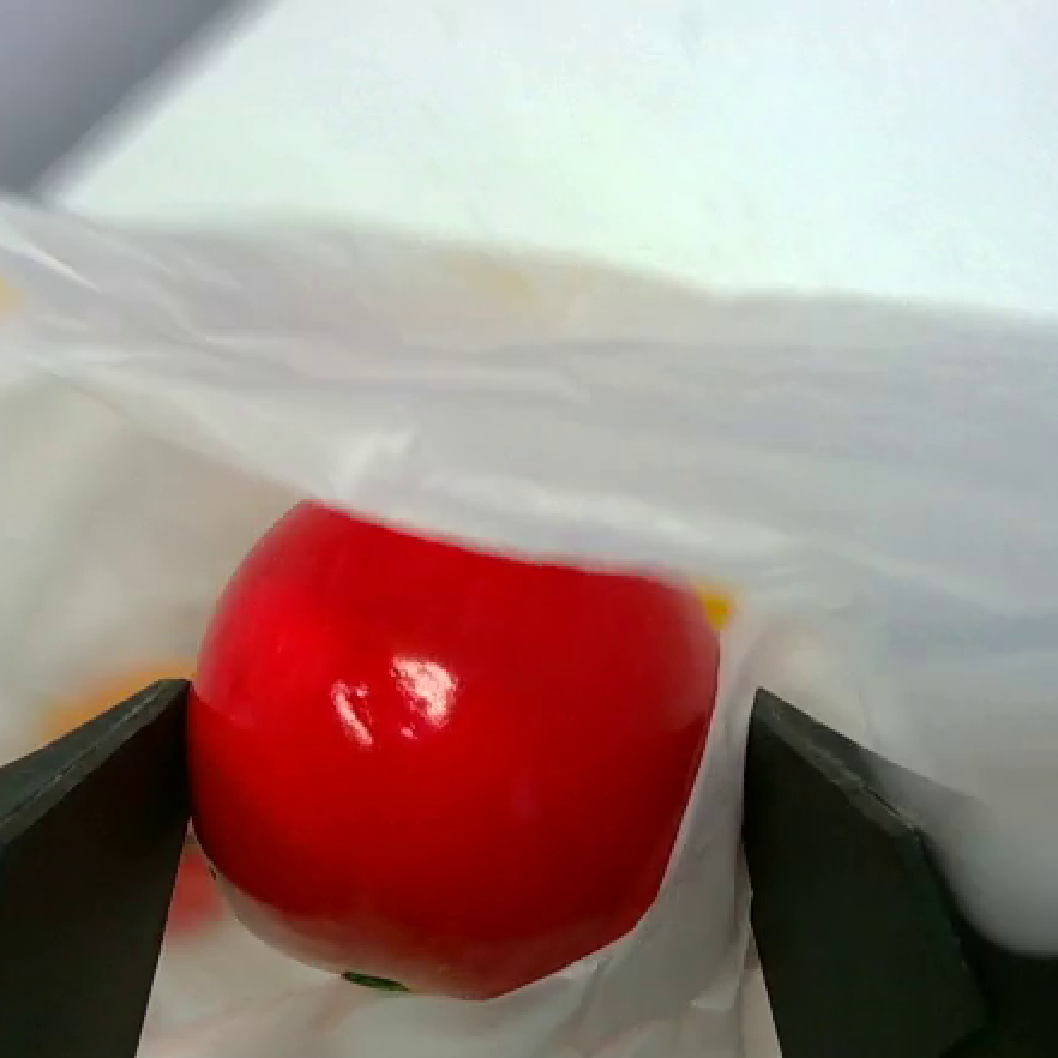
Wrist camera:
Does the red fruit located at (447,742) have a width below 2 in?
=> No.
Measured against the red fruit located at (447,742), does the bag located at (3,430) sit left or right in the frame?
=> Left.
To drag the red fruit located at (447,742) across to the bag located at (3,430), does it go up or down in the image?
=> Up.
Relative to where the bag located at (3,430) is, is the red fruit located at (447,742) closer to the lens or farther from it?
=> Closer.
